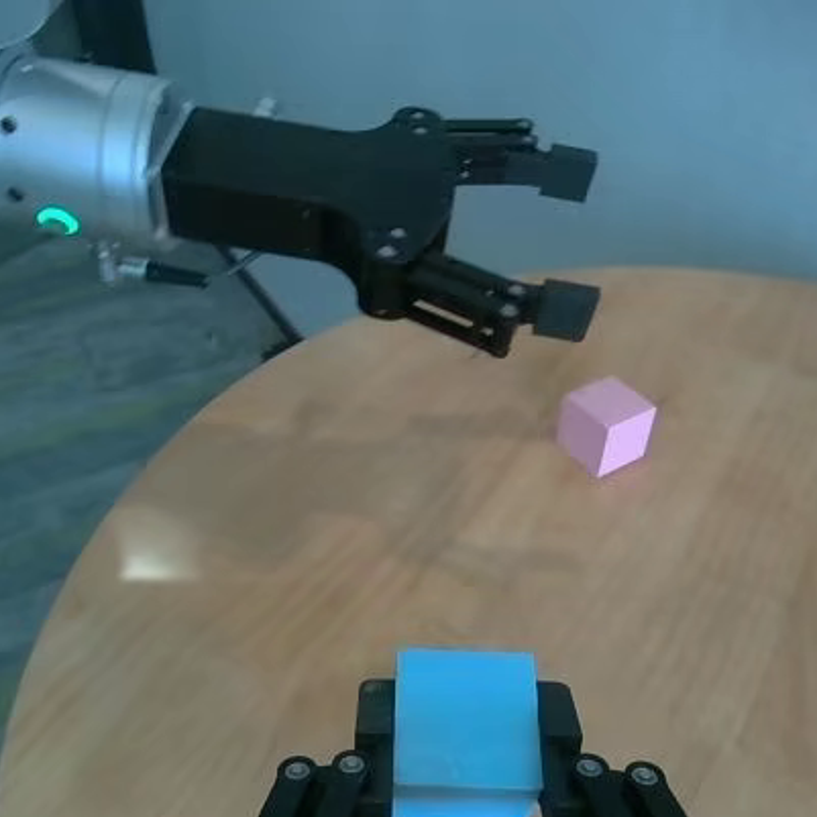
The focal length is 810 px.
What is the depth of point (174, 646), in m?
0.309
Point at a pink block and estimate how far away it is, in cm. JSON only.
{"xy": [604, 426], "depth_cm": 35.8}
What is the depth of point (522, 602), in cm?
32.5
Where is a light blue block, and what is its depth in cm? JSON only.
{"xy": [469, 775], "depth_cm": 15.2}
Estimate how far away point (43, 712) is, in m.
0.289
